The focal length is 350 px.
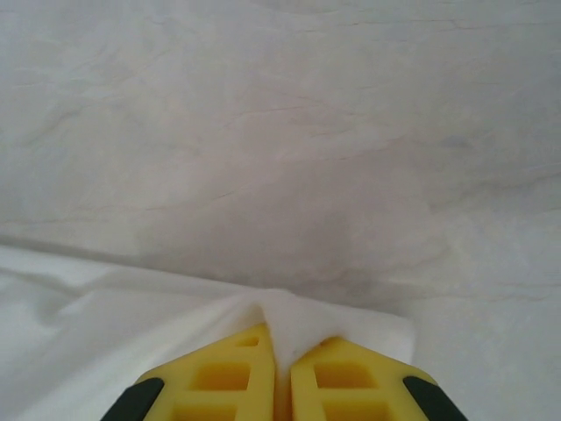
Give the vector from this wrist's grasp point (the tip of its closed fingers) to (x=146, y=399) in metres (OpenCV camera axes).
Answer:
(-0.023, -0.003, -0.035)

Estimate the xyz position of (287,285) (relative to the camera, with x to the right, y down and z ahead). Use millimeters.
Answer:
(6, 37, 175)

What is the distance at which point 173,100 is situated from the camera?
0.188 meters

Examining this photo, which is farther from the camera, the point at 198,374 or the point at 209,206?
the point at 209,206

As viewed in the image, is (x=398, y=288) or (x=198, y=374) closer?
(x=198, y=374)

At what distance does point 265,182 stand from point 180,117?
2.34 inches

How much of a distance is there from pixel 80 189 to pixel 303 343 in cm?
16.9

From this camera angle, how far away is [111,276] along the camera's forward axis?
18.7 cm

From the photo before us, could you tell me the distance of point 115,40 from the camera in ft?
0.638

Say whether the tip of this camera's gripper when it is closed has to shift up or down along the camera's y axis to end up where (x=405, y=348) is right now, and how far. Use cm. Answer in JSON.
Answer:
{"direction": "down", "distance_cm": 3.1}

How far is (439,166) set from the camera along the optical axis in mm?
169

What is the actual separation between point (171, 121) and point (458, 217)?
156 mm

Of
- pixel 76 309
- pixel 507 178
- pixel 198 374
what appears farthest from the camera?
pixel 76 309

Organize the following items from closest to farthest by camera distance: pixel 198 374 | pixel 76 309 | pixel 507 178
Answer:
1. pixel 198 374
2. pixel 507 178
3. pixel 76 309

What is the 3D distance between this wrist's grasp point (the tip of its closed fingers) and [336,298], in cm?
8.4

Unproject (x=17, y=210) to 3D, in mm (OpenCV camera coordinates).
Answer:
(-150, 0, 197)

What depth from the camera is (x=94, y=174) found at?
19.2cm

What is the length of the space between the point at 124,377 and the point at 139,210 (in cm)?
9.0

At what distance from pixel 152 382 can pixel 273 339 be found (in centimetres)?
2.7

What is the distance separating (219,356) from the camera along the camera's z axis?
0.072 meters

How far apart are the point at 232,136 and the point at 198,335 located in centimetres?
10.6

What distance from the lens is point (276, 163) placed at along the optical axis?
0.587ft

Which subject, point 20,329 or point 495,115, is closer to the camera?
point 495,115

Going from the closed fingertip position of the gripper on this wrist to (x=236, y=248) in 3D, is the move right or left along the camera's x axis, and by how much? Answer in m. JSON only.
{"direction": "left", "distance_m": 0.022}

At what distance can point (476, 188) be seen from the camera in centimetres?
16.6

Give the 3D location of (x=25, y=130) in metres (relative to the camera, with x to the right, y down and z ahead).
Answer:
(-0.146, -0.048, 0.199)

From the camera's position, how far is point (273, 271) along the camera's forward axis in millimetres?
176
